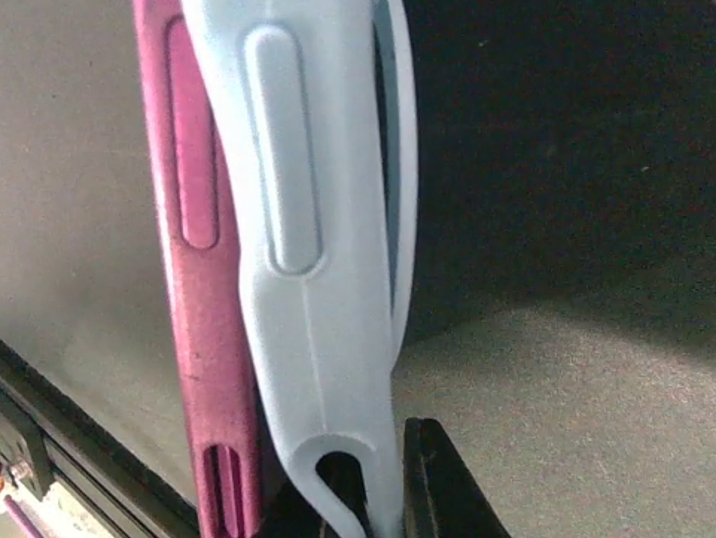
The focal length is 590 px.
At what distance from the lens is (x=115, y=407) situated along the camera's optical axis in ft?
0.840

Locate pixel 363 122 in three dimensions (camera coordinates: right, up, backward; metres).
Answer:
(0.001, 0.012, -0.049)

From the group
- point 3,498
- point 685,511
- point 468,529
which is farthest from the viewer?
point 3,498

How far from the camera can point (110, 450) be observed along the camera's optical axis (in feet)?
0.970

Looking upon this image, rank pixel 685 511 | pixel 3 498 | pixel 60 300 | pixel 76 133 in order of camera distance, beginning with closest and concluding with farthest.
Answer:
pixel 685 511 < pixel 76 133 < pixel 60 300 < pixel 3 498

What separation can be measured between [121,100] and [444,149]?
0.099 meters

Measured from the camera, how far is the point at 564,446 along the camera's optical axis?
0.116m

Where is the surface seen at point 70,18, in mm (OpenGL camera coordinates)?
(-78, 68, -155)

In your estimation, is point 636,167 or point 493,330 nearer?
point 636,167

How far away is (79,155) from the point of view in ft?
0.602

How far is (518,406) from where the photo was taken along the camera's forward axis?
11.9cm

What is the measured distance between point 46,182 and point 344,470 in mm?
186

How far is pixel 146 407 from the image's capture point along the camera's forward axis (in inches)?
9.23

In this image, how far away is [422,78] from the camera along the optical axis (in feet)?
0.330

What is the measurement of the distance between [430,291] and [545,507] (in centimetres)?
5.4

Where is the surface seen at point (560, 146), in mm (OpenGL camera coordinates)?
(32, 19, -91)

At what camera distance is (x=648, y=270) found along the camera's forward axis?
3.60 inches

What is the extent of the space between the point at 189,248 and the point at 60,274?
0.655 ft

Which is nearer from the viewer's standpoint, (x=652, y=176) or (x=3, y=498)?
(x=652, y=176)

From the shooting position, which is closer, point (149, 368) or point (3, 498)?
point (149, 368)

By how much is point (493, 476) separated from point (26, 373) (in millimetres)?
287

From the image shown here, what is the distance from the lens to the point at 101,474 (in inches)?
11.88

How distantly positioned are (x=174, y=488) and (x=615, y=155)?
235 millimetres
